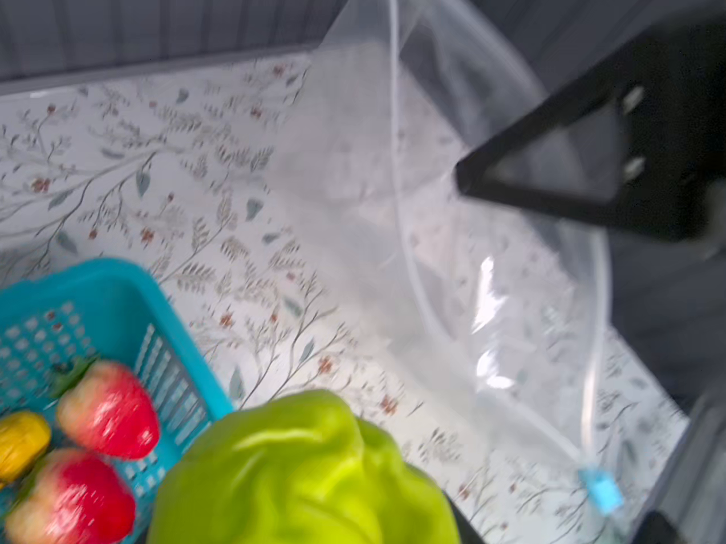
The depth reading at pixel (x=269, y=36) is 58 centimeters.
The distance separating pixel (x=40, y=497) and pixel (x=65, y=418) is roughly 5 centimeters.
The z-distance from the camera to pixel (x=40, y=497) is 20 centimeters.
